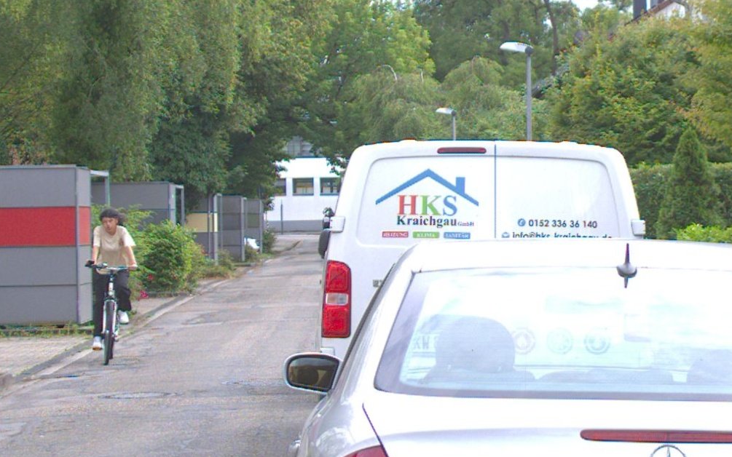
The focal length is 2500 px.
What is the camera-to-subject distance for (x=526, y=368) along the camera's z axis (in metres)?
7.33

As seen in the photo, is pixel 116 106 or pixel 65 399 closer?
pixel 65 399

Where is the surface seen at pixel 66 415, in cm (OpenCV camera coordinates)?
(-239, 149, 2000)

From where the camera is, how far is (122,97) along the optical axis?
51.1 metres

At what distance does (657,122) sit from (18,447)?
18894 millimetres

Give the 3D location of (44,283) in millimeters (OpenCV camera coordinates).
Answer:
(-4501, 768, 35176)

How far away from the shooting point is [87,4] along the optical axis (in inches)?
1931

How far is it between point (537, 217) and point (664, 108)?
21682 mm

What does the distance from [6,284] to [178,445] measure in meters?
18.8

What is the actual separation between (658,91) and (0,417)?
16717 millimetres

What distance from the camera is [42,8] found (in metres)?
47.4

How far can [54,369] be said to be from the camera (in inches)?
1059

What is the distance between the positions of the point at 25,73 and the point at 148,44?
102 inches

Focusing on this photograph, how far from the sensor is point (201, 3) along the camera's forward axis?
161 feet

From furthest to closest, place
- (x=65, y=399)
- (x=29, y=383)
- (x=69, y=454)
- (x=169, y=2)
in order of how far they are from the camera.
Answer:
(x=169, y=2) → (x=29, y=383) → (x=65, y=399) → (x=69, y=454)

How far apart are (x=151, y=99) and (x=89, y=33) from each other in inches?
136

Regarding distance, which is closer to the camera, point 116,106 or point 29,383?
point 29,383

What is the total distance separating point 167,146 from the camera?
54291 millimetres

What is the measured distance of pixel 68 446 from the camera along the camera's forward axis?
17.0 m

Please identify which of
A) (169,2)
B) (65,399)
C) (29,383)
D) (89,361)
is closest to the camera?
(65,399)

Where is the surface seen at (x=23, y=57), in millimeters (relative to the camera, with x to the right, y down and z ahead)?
(-6920, -3440, 50719)

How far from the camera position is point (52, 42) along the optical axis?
167 feet

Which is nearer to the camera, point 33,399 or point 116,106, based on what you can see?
point 33,399
